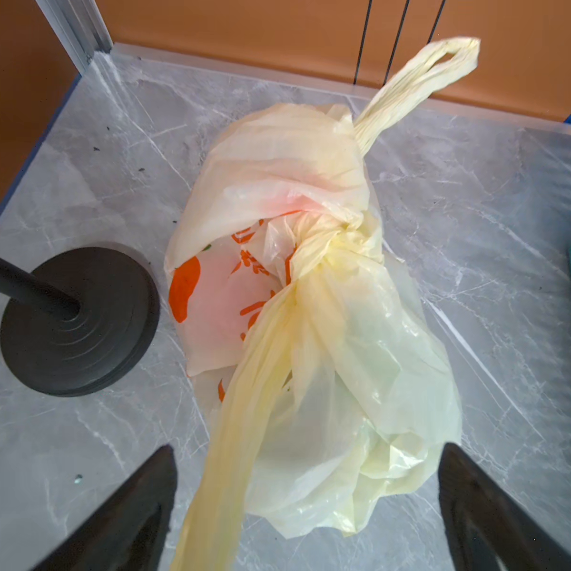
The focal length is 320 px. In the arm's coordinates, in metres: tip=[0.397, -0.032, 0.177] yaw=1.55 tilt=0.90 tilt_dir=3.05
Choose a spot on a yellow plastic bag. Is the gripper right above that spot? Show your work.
Yellow plastic bag: at (328, 377)
Where the gripper would land: (294, 447)
Gap right in the picture ≈ 0.011 m
Gap up in the picture ≈ 0.029 m
Picture right, in the arm's axes = (cos(yaw), sin(yaw)) = (cos(1.55), sin(1.55)) = (0.021, 1.000)
Picture up, in the arm's axes = (-sin(yaw), cos(yaw)) = (-1.000, 0.021)
Move = gap right · picture right + gap up · picture up = 0.011 · (0.021, 1.000) + 0.029 · (-1.000, 0.021) = (-0.029, 0.012) m
Goal = tip + move = (0.397, -0.032) + (-0.029, 0.012) = (0.368, -0.020) m
Length of the move = √((-0.029)² + 0.012²) = 0.031 m
Lined up (within 0.02 m)? 0.031 ≥ 0.02, so no
